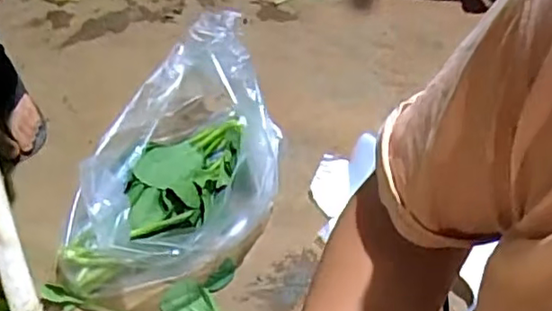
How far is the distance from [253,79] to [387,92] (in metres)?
0.366

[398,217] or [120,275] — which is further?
[120,275]

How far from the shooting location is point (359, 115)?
1.154m

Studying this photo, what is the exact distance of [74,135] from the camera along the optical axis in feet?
3.472

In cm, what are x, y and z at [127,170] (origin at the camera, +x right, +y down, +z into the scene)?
(-23.0, 2.3, 94.9)

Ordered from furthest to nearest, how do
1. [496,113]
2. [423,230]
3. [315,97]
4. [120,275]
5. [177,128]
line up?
[315,97] → [177,128] → [120,275] → [423,230] → [496,113]

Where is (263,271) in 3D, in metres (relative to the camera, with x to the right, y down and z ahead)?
(-0.018, 0.174, 0.924)

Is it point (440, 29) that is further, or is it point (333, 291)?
point (440, 29)

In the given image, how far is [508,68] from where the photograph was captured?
0.251 metres

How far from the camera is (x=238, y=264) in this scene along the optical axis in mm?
928

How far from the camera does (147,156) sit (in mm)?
1001

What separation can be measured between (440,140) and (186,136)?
2.530ft

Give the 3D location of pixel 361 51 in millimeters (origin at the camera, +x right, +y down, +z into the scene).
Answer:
(173, -209, 1271)

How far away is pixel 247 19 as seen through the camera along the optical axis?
1.290 m

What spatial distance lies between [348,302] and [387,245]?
0.144 feet

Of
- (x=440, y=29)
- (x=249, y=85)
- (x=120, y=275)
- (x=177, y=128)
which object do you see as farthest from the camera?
(x=440, y=29)

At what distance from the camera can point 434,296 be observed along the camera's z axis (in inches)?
16.25

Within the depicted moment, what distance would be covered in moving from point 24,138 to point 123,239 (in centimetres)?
33.4

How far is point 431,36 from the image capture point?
4.219ft

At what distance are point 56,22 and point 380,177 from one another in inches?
40.49

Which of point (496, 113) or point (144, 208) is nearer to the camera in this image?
point (496, 113)

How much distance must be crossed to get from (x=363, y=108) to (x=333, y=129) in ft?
0.340

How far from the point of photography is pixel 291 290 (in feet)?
2.967
